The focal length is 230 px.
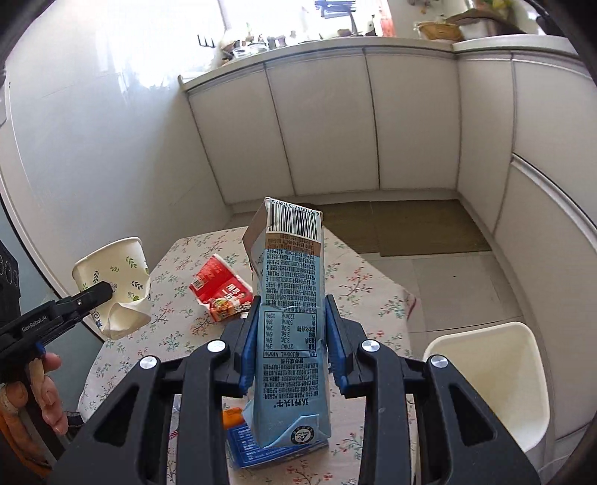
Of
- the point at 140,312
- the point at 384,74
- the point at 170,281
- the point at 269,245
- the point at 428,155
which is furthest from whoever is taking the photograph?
the point at 428,155

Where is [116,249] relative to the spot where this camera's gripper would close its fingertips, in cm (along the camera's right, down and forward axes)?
(-17.0, -3.4, 4.1)

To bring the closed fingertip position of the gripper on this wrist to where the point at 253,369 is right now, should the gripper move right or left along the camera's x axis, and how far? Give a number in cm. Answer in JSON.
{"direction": "left", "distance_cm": 1.8}

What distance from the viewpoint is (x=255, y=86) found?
0.781 metres

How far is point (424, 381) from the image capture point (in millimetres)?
61

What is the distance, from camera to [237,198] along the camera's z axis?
1182 mm

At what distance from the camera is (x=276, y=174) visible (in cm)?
104.9

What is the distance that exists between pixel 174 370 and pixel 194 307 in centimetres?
39.9

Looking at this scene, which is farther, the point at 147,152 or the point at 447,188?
the point at 447,188

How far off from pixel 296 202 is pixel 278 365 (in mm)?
1092

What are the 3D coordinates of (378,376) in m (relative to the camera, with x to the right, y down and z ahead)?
(0.026, 0.040, 0.060)

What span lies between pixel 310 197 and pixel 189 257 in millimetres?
716

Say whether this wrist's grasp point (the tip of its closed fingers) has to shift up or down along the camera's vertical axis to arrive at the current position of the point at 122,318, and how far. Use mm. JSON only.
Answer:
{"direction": "down", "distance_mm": 29}

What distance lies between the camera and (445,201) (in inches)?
37.89

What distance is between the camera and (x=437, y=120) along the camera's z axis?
28.27 inches

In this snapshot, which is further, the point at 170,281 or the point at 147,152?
the point at 147,152

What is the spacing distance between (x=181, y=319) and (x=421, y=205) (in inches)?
42.39

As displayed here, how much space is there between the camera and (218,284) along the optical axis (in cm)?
40.6

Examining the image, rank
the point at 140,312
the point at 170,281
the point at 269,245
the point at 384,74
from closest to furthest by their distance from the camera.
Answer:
the point at 269,245 < the point at 140,312 < the point at 170,281 < the point at 384,74

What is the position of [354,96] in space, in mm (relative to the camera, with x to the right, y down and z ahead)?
(239, -599, 749)

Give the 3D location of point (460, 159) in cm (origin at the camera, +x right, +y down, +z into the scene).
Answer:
(75.5, -39.7, 78.3)

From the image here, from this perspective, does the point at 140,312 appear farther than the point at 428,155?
No

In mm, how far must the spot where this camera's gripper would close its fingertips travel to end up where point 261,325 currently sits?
41

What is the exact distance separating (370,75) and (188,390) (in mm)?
1001

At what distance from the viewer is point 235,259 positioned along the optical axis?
0.505m

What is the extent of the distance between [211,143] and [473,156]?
1.181 m

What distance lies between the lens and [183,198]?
2.912ft
